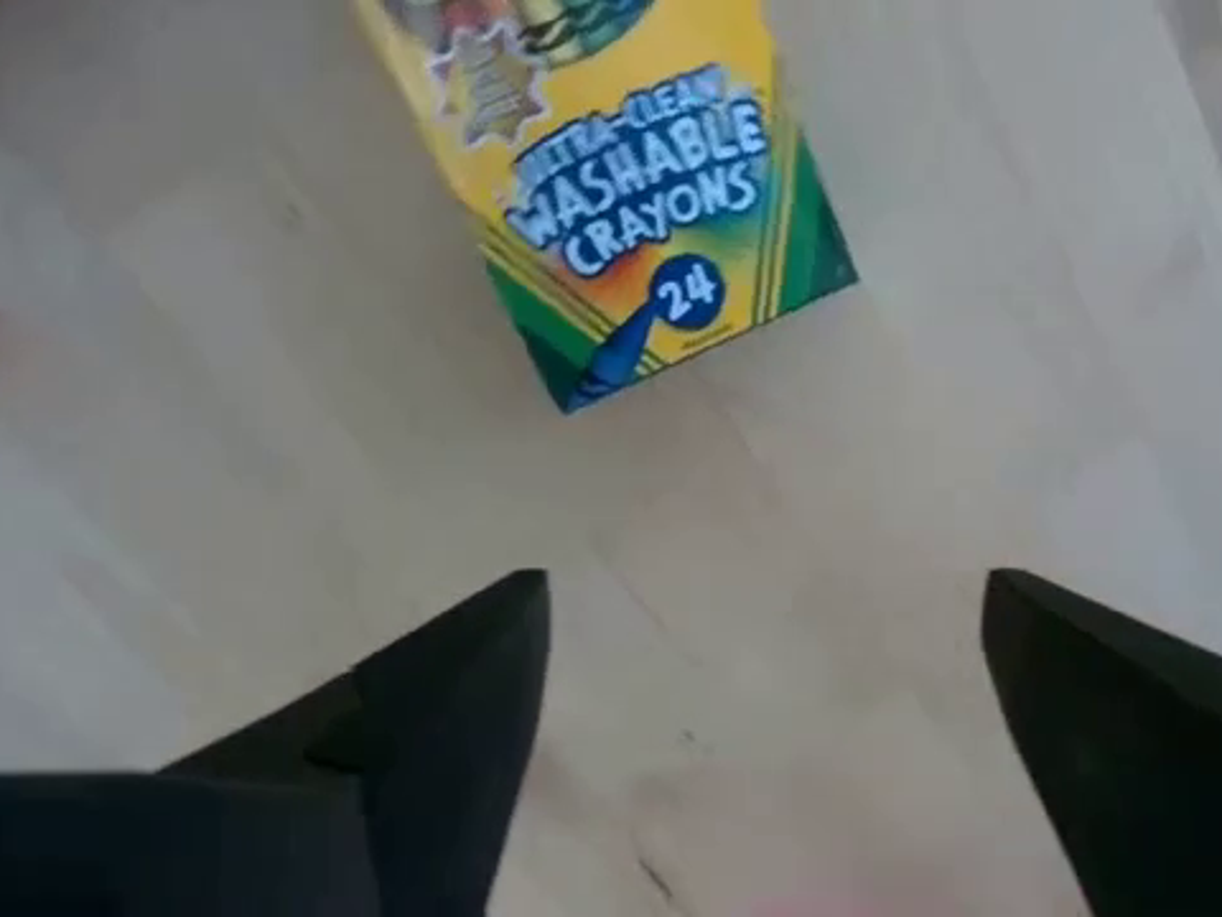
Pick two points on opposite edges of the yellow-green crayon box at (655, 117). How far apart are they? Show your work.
Actual span ≈ 6.8 cm
Edges: (466, 205), (778, 62)
Span in the image = √((778 − 466)² + (205 − 62)²) = 343 px
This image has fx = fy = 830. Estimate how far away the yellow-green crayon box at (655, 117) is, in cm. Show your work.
Depth = focal length × actual span / span in the image = 830 × 6.8 / 343 = 16.5 cm
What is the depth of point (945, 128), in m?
0.20
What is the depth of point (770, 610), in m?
0.23
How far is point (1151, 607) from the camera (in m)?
0.25
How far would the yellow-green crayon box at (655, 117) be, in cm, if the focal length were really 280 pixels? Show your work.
Depth = focal length × actual span / span in the image = 280 × 6.8 / 343 = 5.6 cm
